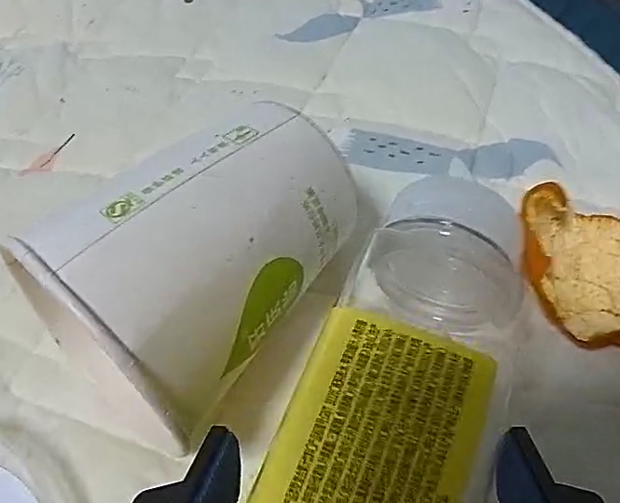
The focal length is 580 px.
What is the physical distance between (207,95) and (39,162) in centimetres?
8.1

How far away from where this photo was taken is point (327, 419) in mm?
101

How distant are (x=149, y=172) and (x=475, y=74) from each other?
161 millimetres

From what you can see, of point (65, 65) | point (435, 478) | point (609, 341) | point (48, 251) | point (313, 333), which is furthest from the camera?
point (65, 65)

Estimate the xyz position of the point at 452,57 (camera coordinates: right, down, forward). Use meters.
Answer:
(0.063, -0.089, 0.246)

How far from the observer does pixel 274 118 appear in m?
0.15

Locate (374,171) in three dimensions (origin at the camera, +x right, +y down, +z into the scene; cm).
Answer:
(2.3, -2.9, 20.8)

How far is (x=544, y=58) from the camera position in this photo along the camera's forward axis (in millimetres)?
242

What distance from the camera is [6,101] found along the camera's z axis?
0.884ft

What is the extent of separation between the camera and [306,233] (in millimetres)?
147

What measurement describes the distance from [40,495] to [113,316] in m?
0.08

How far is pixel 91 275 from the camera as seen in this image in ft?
0.37

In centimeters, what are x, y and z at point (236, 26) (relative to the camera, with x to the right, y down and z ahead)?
(-3.9, -11.5, 27.7)

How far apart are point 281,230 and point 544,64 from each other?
17.1cm

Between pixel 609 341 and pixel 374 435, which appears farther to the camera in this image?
pixel 609 341

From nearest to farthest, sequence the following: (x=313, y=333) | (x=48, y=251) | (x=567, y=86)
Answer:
(x=48, y=251) → (x=313, y=333) → (x=567, y=86)

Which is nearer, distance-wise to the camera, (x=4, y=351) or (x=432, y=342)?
(x=432, y=342)

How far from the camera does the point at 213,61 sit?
262mm

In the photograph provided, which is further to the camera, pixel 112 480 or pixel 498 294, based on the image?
pixel 112 480

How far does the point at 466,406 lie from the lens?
103 mm

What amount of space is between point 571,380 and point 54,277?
0.14 m

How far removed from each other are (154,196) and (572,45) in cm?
22.1

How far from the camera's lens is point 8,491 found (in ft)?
0.49
